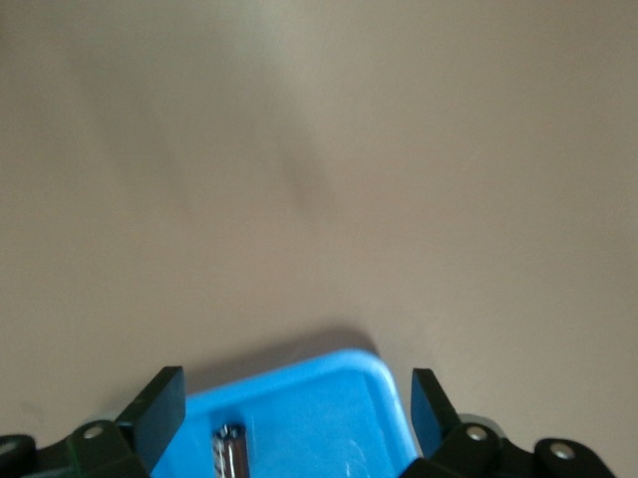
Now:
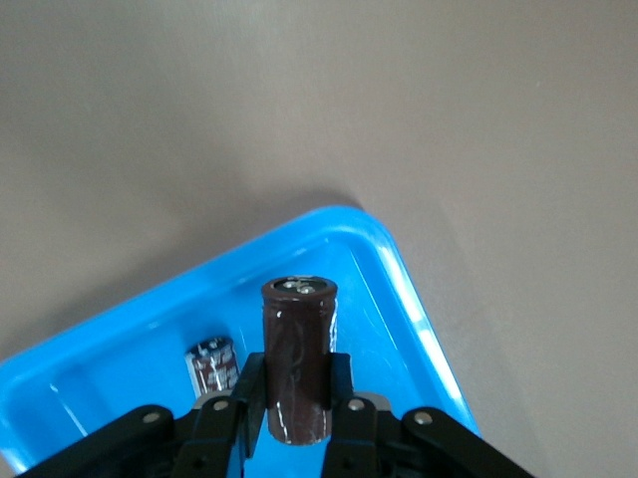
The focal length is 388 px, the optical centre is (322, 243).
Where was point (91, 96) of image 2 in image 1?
[201, 247]
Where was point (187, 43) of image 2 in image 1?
[271, 222]
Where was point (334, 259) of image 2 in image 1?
[349, 380]
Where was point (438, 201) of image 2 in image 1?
[429, 348]
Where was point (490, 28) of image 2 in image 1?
[479, 236]
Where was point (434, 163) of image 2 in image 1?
[429, 322]
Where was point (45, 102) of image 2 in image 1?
[171, 248]
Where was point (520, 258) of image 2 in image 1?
[487, 397]
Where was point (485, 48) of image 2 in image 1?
[475, 249]
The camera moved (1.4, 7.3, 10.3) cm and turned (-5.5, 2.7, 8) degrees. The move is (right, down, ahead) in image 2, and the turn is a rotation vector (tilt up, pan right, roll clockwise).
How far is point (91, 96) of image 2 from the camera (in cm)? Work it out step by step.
In image 1: (201, 247)
Lens distortion: small
Corrected for the turn = (201, 247) rotated by (5.5, -2.7, -8) degrees = (180, 228)
Shift in y = 228 - 96 = 132 px
Pixels from centre = 228 - 243 = -15 px
Depth = (focal length * move down - pixels from centre * move ahead) / shift = (388 * 7.3 - (-15) * 10.3) / 132 = (2832.4 - (-154.5)) / 132 = 2986.9 / 132 = 22.6 cm
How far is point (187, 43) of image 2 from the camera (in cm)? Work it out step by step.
In image 1: (271, 222)
Lens distortion: small
Corrected for the turn = (271, 222) rotated by (5.5, -2.7, -8) degrees = (247, 193)
Shift in y = 193 - 43 = 150 px
Pixels from centre = 193 - 243 = -50 px
Depth = (focal length * move down - pixels from centre * move ahead) / shift = (388 * 7.3 - (-50) * 10.3) / 150 = (2832.4 - (-515)) / 150 = 3347.4 / 150 = 22.3 cm
